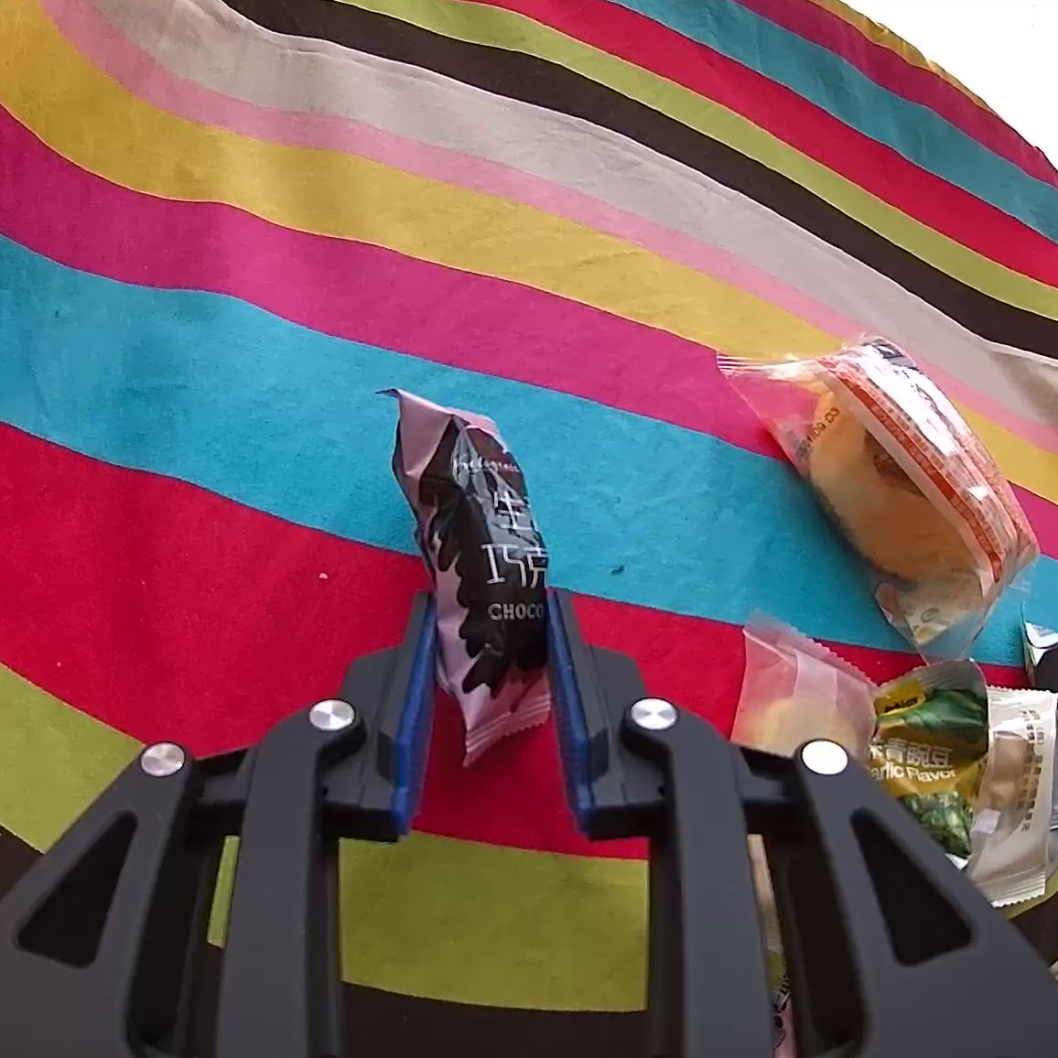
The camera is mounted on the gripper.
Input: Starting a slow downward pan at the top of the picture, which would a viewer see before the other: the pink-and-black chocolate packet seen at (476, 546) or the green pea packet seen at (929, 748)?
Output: The pink-and-black chocolate packet.
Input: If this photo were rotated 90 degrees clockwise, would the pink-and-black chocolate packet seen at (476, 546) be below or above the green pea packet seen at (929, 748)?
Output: Above.
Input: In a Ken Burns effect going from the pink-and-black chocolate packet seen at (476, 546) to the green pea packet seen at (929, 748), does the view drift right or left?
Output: Right.
